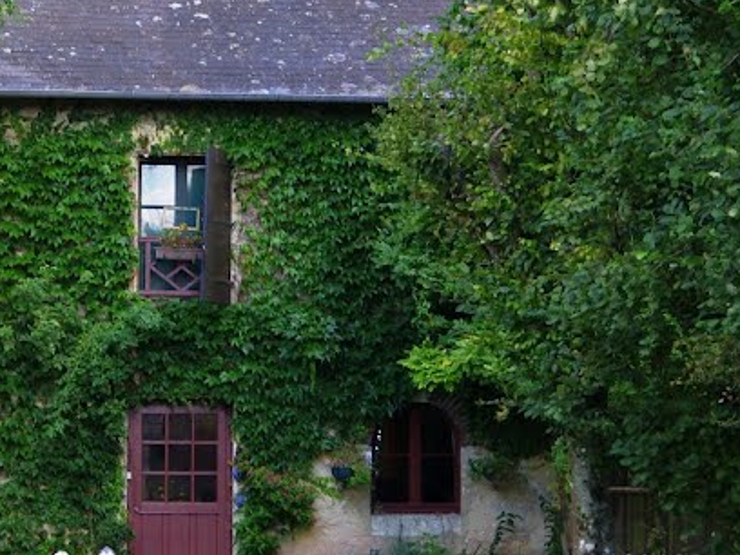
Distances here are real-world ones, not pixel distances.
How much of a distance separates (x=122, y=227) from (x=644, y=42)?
10.5 m

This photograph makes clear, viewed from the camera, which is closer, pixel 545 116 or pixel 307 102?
pixel 545 116

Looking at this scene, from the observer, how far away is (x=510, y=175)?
733 inches

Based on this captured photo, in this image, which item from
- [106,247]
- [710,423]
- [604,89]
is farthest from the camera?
[106,247]

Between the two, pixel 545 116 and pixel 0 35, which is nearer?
pixel 545 116

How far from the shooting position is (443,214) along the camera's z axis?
63.6ft

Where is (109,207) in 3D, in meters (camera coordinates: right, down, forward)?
(-3.03, -0.81, 23.07)

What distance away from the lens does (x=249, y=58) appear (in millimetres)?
23527

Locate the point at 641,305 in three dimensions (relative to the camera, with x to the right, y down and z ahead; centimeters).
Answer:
(214, 22, 1610)

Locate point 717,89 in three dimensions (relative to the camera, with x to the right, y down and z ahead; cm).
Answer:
(227, -123, 1330)

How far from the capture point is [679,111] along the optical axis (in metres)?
13.3

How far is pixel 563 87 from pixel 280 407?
1018 cm

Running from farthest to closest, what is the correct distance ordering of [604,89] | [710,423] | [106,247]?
[106,247] → [710,423] → [604,89]

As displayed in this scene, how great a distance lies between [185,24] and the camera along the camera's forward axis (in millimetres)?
23864

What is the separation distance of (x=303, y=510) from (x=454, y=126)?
663cm

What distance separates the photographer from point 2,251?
22.8 m

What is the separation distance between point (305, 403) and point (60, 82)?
472 centimetres

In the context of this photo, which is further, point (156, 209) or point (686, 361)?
point (156, 209)

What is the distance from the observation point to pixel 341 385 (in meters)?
23.5

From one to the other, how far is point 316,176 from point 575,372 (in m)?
6.71

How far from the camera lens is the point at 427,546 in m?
24.0

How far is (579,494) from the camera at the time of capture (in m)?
18.9

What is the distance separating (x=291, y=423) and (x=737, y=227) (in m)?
10.7
